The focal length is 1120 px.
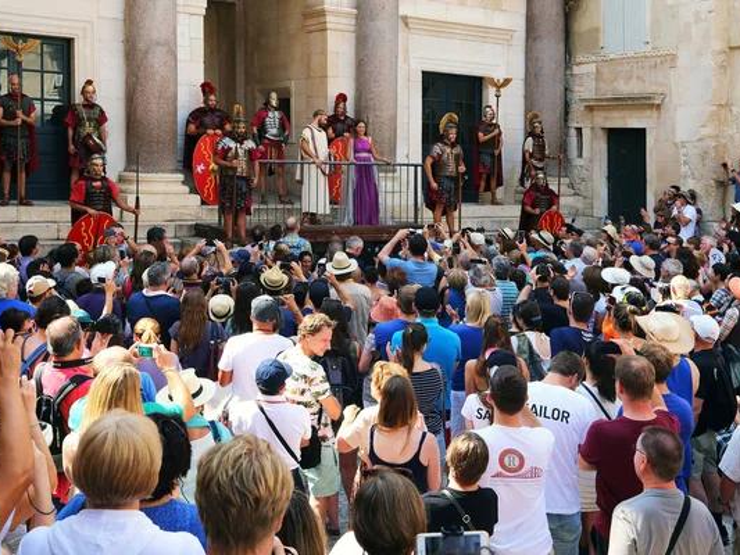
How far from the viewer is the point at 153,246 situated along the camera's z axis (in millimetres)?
10194

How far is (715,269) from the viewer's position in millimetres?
9631

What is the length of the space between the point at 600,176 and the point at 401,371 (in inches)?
646

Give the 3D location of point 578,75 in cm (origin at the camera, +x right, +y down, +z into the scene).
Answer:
(399, -387, 2138)

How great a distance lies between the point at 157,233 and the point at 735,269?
5.44 meters

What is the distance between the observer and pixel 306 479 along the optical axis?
5880 millimetres

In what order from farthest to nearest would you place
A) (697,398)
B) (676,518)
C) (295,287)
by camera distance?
1. (295,287)
2. (697,398)
3. (676,518)

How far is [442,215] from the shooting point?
1825 centimetres

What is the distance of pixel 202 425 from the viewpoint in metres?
4.86

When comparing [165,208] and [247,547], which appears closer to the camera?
[247,547]

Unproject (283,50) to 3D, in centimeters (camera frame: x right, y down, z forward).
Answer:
(-151, -399, 1963)

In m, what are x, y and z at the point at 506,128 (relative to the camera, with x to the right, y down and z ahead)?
(2.56, -2.81, 20.96)

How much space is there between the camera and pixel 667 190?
1995cm

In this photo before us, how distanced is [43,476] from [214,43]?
17.9 m

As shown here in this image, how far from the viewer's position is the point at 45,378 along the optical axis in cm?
540

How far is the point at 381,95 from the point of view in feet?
60.2

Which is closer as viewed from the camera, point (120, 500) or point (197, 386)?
point (120, 500)

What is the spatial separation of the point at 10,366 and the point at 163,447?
0.60 metres

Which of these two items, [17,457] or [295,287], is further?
[295,287]

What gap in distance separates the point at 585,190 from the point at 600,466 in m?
16.7

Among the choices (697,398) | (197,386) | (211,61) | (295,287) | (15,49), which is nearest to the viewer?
(197,386)

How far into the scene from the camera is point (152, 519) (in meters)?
3.54

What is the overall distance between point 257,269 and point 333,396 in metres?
3.21
